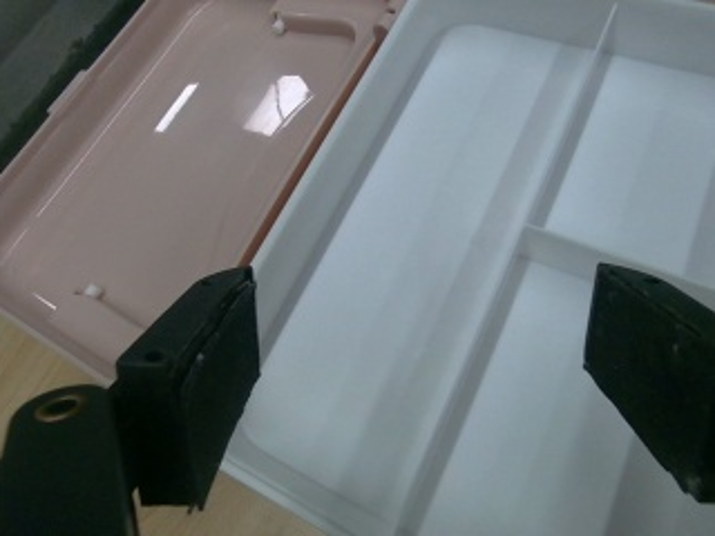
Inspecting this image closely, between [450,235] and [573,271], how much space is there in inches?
1.87

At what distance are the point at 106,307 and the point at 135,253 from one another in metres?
0.03

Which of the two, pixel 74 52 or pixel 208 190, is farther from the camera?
pixel 74 52

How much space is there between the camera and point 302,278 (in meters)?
0.19

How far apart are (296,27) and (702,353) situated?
0.837ft

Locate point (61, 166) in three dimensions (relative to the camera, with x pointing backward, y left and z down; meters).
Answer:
(-0.262, 0.157, -0.054)

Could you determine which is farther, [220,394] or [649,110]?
[649,110]

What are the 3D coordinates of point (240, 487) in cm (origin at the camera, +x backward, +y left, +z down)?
(-26.9, 6.5, 12.2)

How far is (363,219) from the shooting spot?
0.20 metres

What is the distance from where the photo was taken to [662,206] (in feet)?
0.58

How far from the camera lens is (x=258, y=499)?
265mm

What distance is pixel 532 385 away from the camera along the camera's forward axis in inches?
6.61

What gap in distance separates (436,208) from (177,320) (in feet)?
0.45

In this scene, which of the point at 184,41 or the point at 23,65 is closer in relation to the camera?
the point at 184,41

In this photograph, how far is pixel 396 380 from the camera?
0.572ft

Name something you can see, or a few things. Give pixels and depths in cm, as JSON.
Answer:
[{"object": "bare tray", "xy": [436, 222], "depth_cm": 19.2}, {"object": "lid", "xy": [168, 177], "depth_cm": 25.2}]

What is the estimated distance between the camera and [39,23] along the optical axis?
1.41 m

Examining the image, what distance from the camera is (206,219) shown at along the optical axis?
23.6 cm
